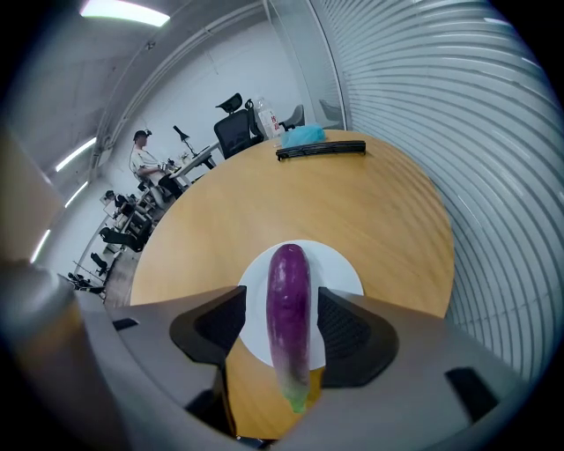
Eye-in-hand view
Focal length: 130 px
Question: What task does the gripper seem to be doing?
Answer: Picking up or placing an item at the plate

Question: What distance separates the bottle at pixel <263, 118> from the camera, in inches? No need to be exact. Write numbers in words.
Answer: eighteen inches

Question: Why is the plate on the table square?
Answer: The plate isn't square; it is round.

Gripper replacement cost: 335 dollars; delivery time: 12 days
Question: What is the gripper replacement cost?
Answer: 335 dollars

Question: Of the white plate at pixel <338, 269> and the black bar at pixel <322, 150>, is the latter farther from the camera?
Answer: yes

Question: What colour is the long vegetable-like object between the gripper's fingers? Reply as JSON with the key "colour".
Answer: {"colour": "purple"}

